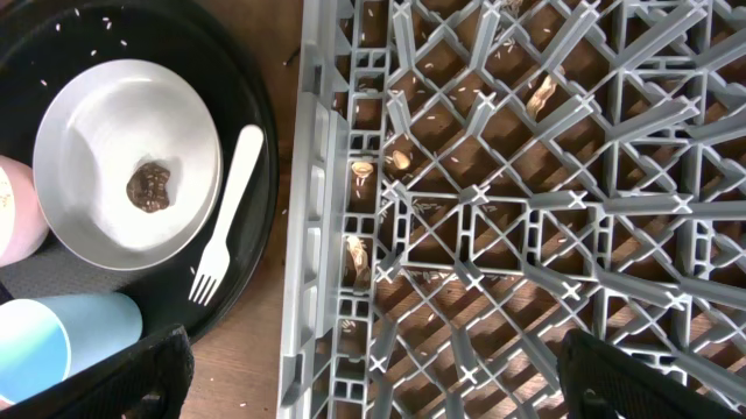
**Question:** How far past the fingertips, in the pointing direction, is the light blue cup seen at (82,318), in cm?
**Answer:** 14.9cm

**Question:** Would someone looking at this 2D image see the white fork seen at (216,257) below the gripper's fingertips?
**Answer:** No

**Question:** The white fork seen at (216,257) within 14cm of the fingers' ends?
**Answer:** No

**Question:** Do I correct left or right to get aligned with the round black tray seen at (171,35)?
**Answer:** Left

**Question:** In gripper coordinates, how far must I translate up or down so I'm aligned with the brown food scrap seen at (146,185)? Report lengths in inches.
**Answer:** 2.0in down

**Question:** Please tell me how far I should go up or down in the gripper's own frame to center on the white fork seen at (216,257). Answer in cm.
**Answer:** 10.5cm down

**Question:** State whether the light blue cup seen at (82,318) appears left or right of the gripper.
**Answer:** Left

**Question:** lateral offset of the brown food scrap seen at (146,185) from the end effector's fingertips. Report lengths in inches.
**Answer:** 8.0in left

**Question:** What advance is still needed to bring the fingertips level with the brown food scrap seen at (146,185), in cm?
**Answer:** 24.4cm

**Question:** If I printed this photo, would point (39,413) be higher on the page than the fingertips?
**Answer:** No

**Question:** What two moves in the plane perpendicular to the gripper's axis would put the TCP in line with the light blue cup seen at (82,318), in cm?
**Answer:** 21.8cm left and 12.1cm down

